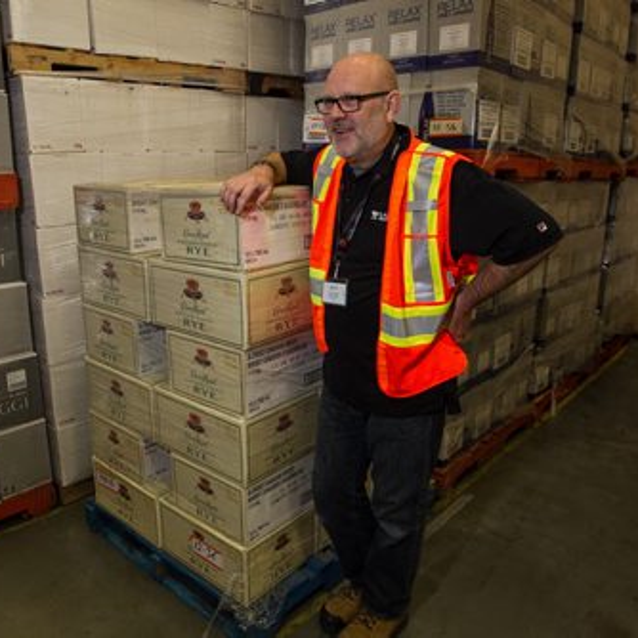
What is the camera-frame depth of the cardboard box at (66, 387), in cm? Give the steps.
Edges: (66, 362), (66, 423)
True size parallel to the image plane ≈ 35.1 cm
Size in pixels = 423 − 362 = 61 px
Focal length ≈ 610 px
Distance from the camera = focal length × true size ÷ size in pixels = 610 × 35.1 ÷ 61 = 351.0 cm
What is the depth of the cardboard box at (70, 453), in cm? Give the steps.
Edges: (69, 422), (75, 484)
True size parallel to the image plane ≈ 36.6 cm
Size in pixels = √((75 − 69)² + (484 − 422)²) = 62 px
Distance from the camera = focal length × true size ÷ size in pixels = 610 × 36.6 ÷ 62 = 360.1 cm
